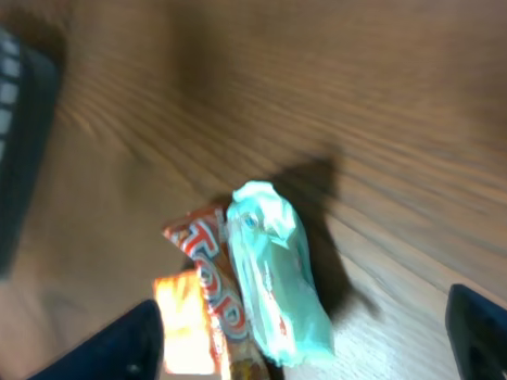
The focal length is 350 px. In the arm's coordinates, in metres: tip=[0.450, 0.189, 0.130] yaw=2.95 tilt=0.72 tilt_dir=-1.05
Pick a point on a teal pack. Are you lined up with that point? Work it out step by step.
Teal pack: pixel (267, 238)
Spot straight below the gripper: (407, 271)
Offset right in the image: about -0.078 m
Offset up in the image: about 0.018 m
Image right, in the arm's axes = (cos(yaw), sin(yaw)) = (cos(2.95), sin(2.95)) = (-0.982, 0.190)
Image up, in the arm's axes = (-sin(yaw), cos(yaw)) = (-0.190, -0.982)
Move = offset right * image right + offset up * image up = -0.078 * (-0.982, 0.190) + 0.018 * (-0.190, -0.982) = (0.073, -0.032) m
Target = tip + move = (0.450, 0.189) + (0.073, -0.032) = (0.523, 0.157) m
Distance to move = sqrt(0.073^2 + (-0.032)^2) = 0.080 m
Lined up (within 0.02 m)? 0.080 >= 0.02, so no
